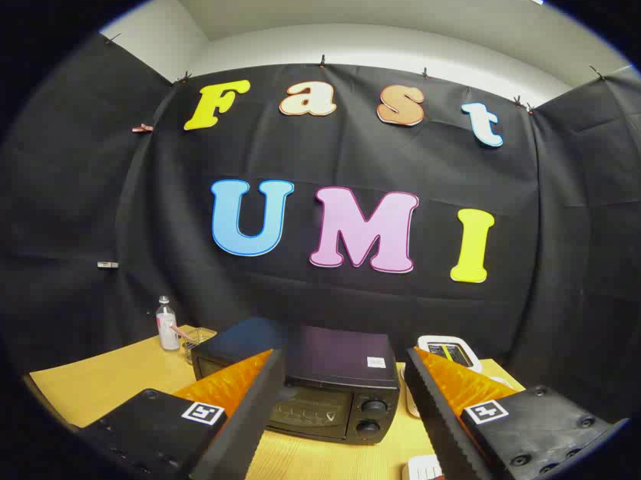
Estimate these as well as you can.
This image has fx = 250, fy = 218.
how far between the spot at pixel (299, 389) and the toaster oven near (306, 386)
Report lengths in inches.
Close to 0.6 inches.

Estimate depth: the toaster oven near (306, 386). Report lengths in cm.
Around 28.5 centimeters.

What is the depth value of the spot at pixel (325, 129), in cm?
The camera is 89.6 centimeters from the spot at pixel (325, 129).

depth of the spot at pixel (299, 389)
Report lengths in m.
Its depth is about 0.286 meters.

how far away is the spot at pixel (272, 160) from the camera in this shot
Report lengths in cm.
90.1 centimeters or so.

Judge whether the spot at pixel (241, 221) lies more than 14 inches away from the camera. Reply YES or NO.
YES

